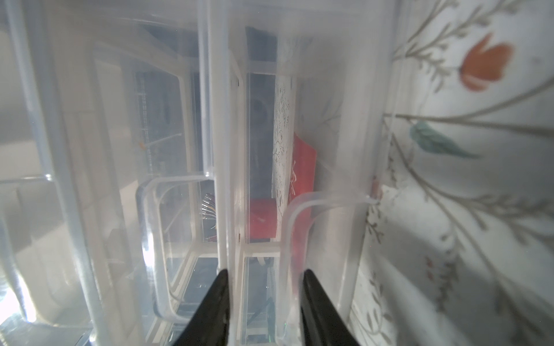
Q1. Calculate the distance from the spot at pixel (414, 188) to the spot at pixel (388, 167). (in inches)
A1. about 0.6 inches

Q2. Quick check: how far is the spot at pixel (409, 250) from the spot at pixel (195, 323) (inches)?
A2. about 3.0 inches

Q3. Say whether the spot at pixel (409, 250) is located less than 5 inches from the camera that shot this. True or false?
A3. true

Q4. How far does the spot at pixel (340, 278) lie from the point of view of this shot (inches)?
A4. about 4.5 inches

